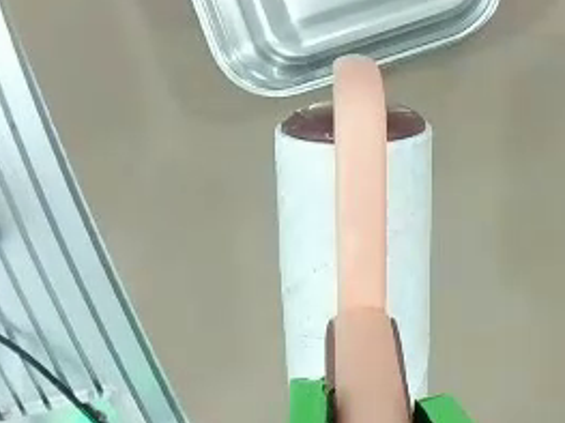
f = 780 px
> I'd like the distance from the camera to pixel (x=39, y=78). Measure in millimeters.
411
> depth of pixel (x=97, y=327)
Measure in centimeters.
63
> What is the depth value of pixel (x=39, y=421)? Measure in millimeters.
659
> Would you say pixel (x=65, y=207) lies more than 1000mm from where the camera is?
no
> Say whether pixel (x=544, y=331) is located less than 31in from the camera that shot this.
yes
